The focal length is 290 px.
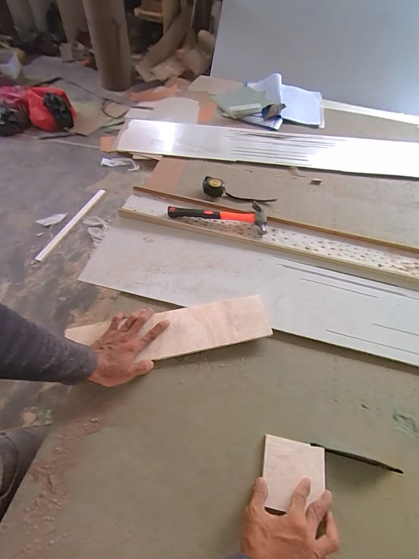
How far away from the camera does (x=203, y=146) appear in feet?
3.282

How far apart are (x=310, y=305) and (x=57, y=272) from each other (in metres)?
1.423

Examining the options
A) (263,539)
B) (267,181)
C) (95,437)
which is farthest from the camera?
(267,181)

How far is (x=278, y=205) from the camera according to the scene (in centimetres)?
84.9

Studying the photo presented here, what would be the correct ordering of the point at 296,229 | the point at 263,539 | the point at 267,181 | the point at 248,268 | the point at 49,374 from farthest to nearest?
the point at 267,181, the point at 296,229, the point at 248,268, the point at 49,374, the point at 263,539

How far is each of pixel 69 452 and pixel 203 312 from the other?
1.115 feet

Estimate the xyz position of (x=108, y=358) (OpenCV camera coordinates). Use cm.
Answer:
(-18.6, 14.4, 52.8)

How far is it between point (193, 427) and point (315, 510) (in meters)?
0.216

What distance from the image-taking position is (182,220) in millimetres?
774

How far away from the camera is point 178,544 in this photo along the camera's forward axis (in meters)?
0.420

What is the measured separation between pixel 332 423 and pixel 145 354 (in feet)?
1.219

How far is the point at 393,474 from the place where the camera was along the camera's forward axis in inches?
19.10

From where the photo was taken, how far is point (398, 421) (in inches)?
21.01

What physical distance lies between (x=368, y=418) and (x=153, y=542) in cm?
41.3

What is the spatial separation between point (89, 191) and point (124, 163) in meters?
0.331

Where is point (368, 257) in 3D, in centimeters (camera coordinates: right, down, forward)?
(40.4, -5.6, 73.1)

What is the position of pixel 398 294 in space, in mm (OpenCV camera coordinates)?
(443, 34, 677)

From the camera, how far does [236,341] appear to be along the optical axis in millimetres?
589

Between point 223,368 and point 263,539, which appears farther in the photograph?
point 223,368

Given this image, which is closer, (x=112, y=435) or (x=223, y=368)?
(x=112, y=435)

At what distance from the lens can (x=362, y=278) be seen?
0.696 metres

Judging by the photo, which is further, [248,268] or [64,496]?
[248,268]

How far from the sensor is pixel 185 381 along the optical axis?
1.821 ft
